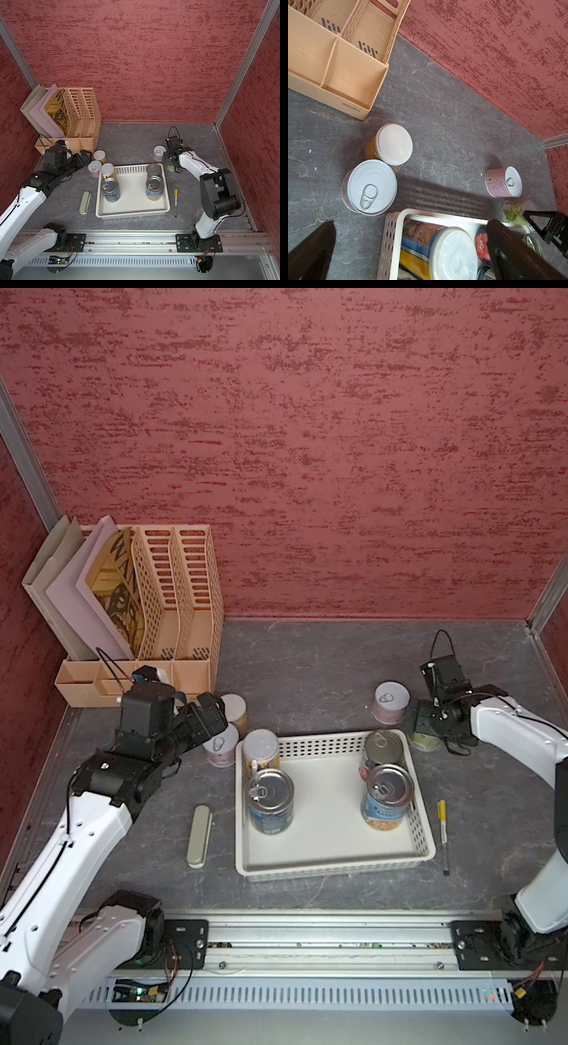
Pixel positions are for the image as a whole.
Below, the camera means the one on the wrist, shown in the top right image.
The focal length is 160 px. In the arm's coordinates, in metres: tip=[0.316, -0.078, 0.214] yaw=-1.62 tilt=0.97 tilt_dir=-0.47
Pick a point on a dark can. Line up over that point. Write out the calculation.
Dark can: pixel (480, 242)
Spot straight below the gripper: (347, 213)
Error right in the picture ≈ 0.296 m
Error up in the picture ≈ -0.062 m
Picture right, in the arm's axes = (cos(yaw), sin(yaw)) = (cos(-1.62), sin(-1.62)) = (-0.049, -0.999)
Picture up, in the arm's axes = (-sin(yaw), cos(yaw)) = (0.999, -0.049)
Move = error right × picture right + error up × picture up = 0.296 × (-0.049, -0.999) + (-0.062) × (0.999, -0.049) = (-0.076, -0.293) m
New position = tip + move = (0.316, -0.078) + (-0.076, -0.293) = (0.240, -0.371) m
Distance to move = √((-0.076)² + (-0.293)²) = 0.303 m
Lined up to begin with (within 0.02 m)? 0.303 ≥ 0.02, so no
